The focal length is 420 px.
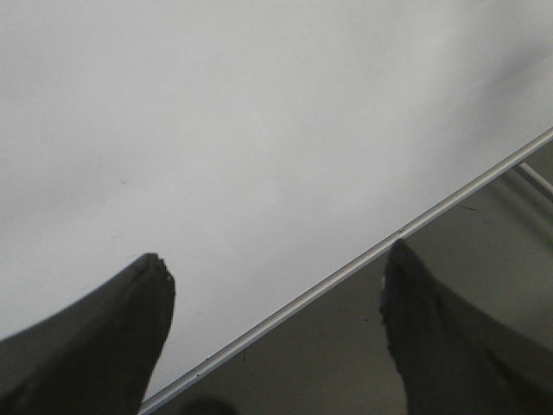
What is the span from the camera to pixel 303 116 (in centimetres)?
39.9

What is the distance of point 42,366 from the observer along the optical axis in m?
0.065

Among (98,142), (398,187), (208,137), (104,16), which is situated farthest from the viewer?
(398,187)

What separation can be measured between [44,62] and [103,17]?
0.051 m

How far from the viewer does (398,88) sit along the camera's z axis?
431 millimetres

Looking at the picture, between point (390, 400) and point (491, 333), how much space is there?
3.636 feet

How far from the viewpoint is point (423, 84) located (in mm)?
442

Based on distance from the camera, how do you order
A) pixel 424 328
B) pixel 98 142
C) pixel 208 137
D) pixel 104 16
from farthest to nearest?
1. pixel 208 137
2. pixel 98 142
3. pixel 104 16
4. pixel 424 328

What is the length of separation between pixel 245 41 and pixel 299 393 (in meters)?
0.969

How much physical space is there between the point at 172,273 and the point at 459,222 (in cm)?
106.1

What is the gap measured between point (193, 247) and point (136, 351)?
30.8cm

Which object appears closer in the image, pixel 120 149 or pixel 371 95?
pixel 120 149

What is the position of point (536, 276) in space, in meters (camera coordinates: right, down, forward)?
(0.696, 0.236, 1.148)

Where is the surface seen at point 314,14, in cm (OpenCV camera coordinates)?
(3.3, -15.0, 36.7)

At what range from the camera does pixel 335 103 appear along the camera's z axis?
408 mm

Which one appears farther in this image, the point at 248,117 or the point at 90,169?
the point at 248,117

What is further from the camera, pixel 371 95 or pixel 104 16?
pixel 371 95

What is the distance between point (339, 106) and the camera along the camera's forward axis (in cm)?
41.1

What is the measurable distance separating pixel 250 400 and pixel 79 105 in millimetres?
976

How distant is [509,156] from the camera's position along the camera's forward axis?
537 mm

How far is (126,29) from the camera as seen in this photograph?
0.311 meters

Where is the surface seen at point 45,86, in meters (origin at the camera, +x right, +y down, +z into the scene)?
(-0.163, -0.071, 0.301)

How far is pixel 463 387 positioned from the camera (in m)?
0.076
